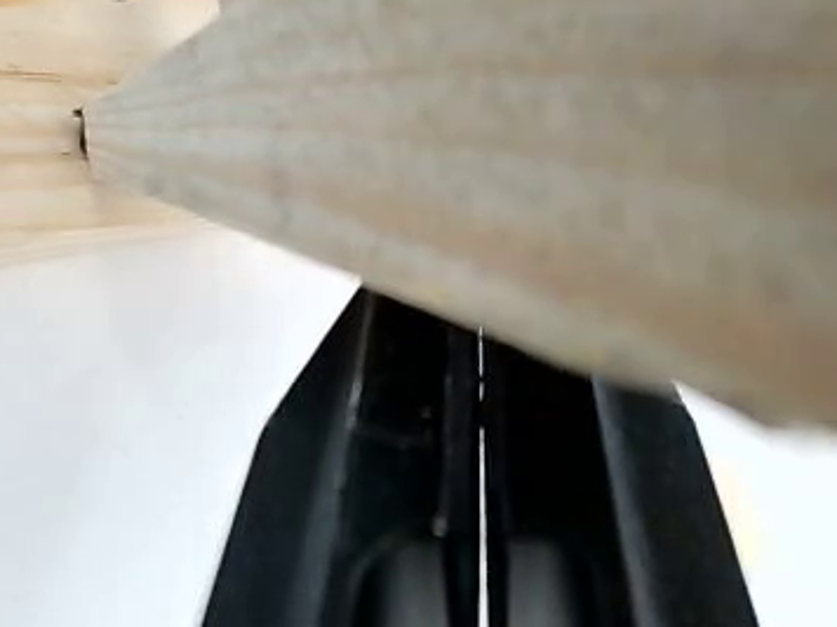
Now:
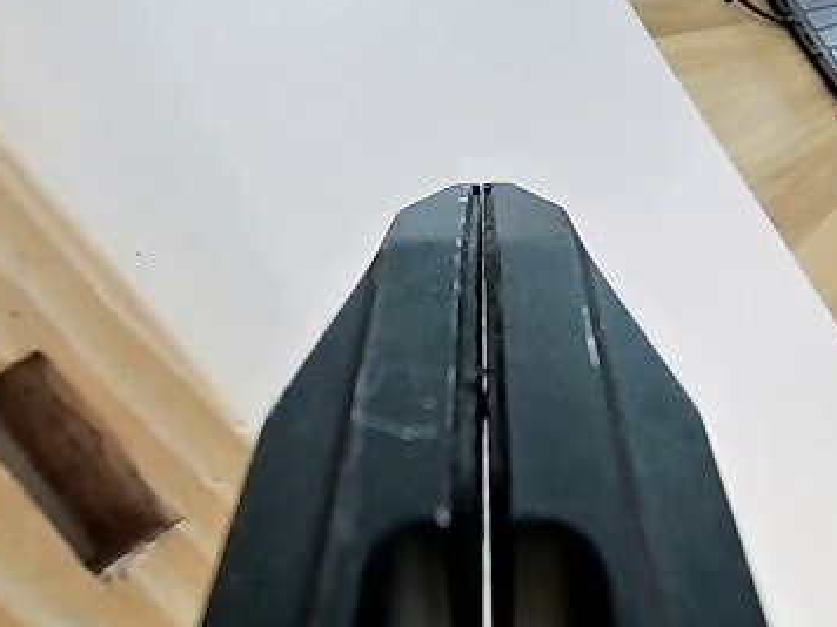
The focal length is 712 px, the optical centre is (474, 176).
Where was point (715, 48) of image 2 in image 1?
hidden
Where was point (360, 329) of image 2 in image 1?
on the gripper
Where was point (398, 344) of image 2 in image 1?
on the gripper
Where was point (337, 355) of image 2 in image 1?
on the gripper
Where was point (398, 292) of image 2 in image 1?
on the gripper
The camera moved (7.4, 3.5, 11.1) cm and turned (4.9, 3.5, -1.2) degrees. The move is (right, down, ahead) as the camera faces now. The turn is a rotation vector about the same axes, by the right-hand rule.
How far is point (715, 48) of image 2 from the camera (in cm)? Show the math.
Match in image 1: hidden, so can't triangulate
Estimated depth ~ 49.1 cm
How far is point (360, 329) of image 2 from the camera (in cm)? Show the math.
Match in image 1: it moves with the camera, so can't triangulate
Estimated depth ~ 6.7 cm
